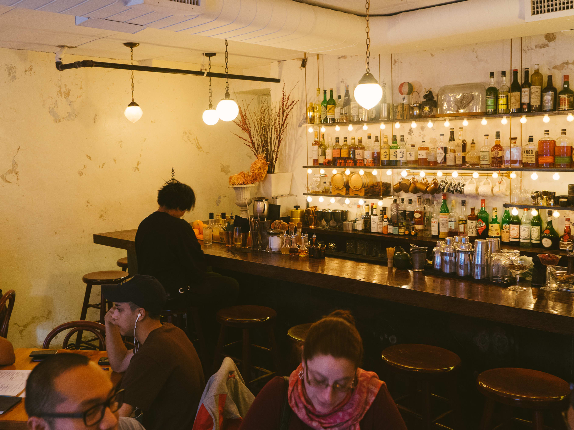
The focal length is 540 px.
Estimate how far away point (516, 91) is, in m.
4.559
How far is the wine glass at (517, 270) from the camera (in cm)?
320.9
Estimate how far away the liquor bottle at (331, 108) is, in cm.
576.2
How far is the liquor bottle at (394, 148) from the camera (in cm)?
539.1
